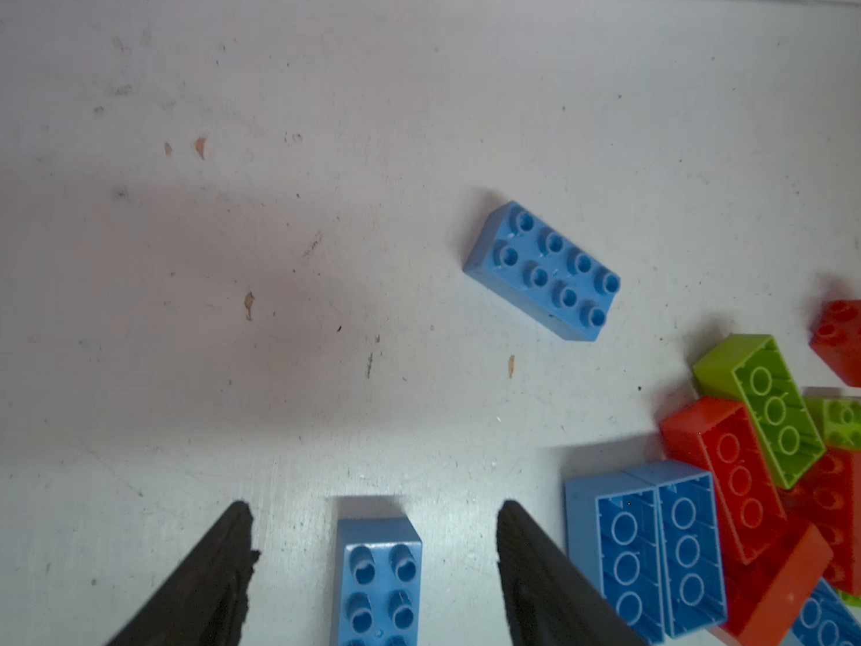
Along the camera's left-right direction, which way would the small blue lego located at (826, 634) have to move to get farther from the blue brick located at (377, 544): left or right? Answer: Right
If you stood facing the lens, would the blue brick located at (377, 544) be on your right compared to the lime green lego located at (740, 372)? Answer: Yes
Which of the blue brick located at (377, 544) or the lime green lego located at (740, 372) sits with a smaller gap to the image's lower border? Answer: The blue brick
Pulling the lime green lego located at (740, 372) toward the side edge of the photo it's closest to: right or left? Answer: Right
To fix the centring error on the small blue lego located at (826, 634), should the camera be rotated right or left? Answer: Right
